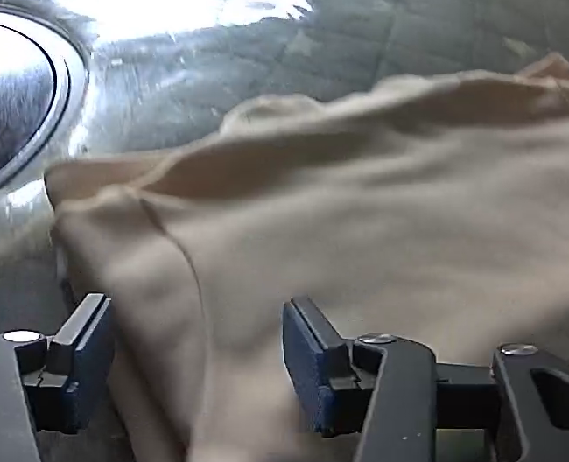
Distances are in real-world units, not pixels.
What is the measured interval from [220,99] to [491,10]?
0.766 ft

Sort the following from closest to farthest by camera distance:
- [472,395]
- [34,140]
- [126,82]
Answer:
[472,395], [34,140], [126,82]

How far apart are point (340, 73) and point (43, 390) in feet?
0.895

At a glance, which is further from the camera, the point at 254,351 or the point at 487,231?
the point at 487,231

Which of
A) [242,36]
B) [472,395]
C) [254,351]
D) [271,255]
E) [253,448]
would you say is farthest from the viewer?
[242,36]

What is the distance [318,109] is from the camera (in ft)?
0.911

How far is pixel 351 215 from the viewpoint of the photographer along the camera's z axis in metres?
0.228

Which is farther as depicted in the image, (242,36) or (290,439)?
(242,36)

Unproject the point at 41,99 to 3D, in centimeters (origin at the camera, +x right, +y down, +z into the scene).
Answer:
(-12.1, -6.5, 30.5)

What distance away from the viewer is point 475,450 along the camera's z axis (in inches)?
6.80

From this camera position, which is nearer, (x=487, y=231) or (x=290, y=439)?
(x=290, y=439)

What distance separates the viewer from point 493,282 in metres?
0.206

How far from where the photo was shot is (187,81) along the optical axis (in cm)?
32.3

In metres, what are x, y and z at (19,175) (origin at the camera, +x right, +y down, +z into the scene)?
(-0.112, -0.022, 0.260)

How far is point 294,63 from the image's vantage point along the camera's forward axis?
0.344 metres

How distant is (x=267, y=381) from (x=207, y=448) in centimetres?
2.6

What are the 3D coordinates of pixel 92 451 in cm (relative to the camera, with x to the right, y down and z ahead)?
(-5.2, 6.4, 17.1)

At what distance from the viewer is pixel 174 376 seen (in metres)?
0.174

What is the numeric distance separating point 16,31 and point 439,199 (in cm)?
27.1

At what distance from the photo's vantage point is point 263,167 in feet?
0.779

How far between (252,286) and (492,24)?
0.993 feet

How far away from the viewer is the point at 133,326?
0.598 feet

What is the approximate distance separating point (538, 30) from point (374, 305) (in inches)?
11.97
